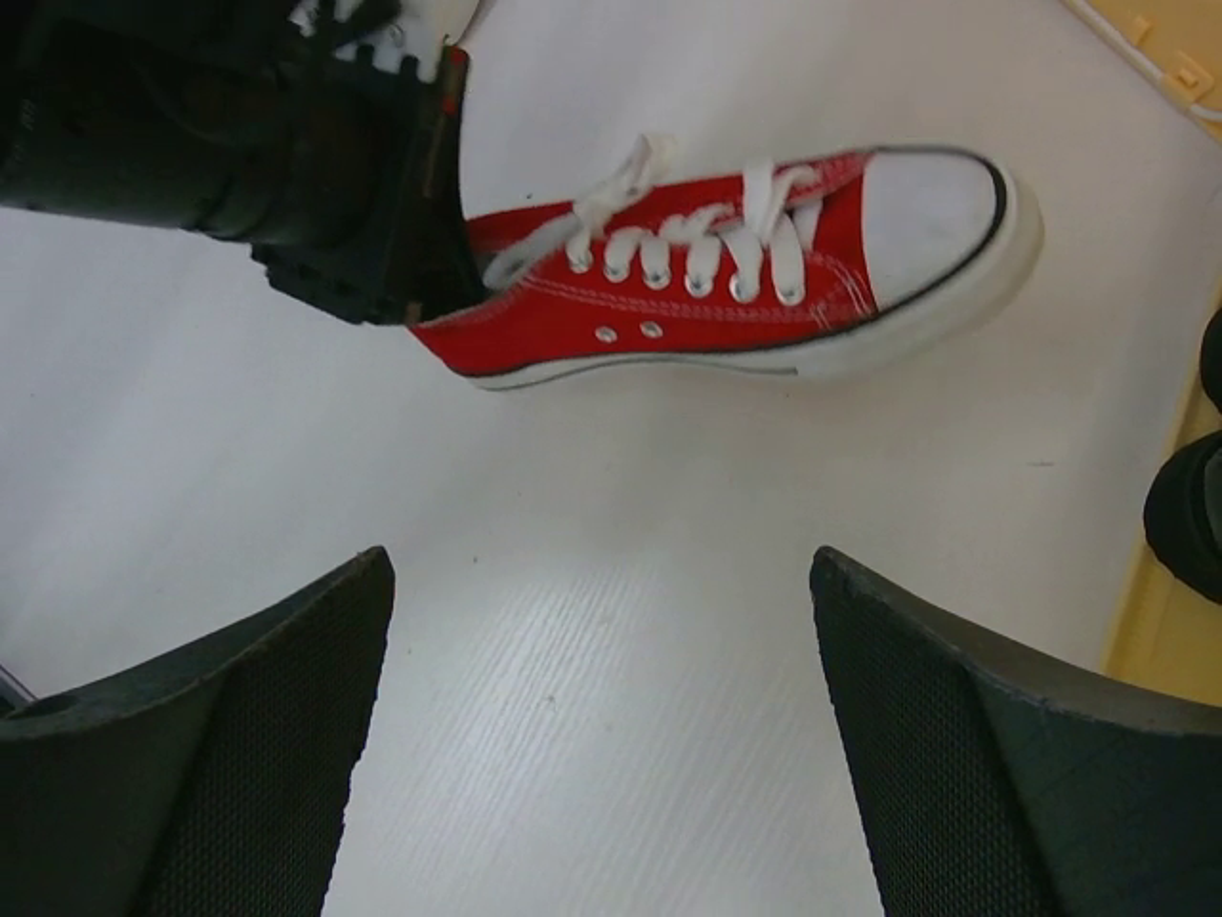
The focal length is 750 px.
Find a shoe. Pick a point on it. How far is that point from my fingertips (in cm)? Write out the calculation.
Where the fingertips would meet: at (597, 564), depth ≈ 14.9 cm
Shoe: at (829, 266), depth ≈ 24.3 cm
Ahead = object depth - fingertip depth = 24.3 - 14.9 = 9.4 cm
Right of the fingertips ≈ 7.5 cm
Down from the fingertips ≈ -8.4 cm
Total distance = sqrt(ahead^2 + right^2 + down^2) = sqrt(9.4^2 + 7.5^2 + (-8.4)^2) = 14.7 cm
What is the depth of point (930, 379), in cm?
36.5
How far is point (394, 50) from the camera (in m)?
0.24
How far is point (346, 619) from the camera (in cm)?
12.1
